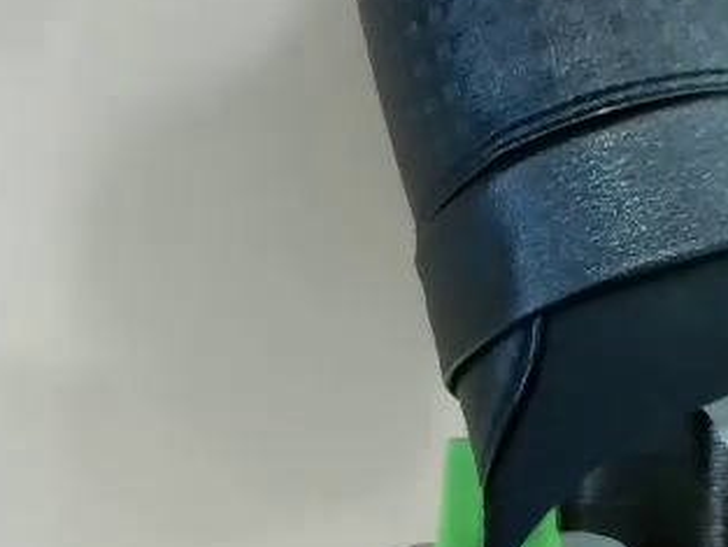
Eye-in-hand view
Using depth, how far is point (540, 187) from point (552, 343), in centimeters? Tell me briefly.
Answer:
2.1 cm
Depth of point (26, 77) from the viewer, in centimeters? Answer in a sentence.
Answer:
I'd say 22.4 cm.
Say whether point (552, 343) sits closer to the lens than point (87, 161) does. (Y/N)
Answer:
Y
